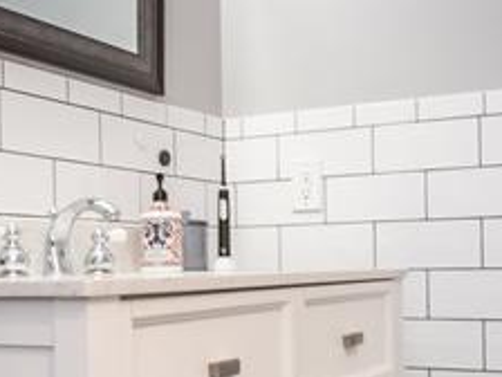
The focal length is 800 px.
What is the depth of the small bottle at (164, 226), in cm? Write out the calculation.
Opposite edges: (162, 169), (162, 271)
True size across the line of sight ≈ 19.2 cm
Size in the image = 271 − 169 = 102 px
Depth = focal length × true size ÷ size in the image = 800 × 19.2 ÷ 102 = 150.6 cm
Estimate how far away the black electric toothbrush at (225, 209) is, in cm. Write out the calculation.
Opposite edges: (224, 156), (224, 263)
True size across the line of sight ≈ 25.1 cm
Size in the image = 263 − 156 = 107 px
Depth = focal length × true size ÷ size in the image = 800 × 25.1 ÷ 107 = 187.7 cm
